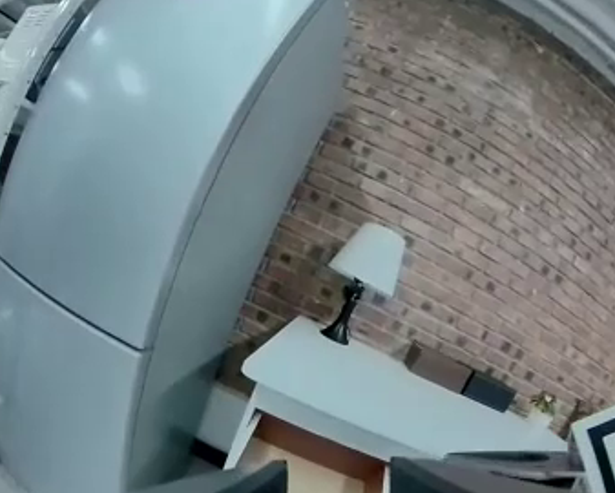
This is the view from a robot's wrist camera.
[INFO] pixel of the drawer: (334,490)
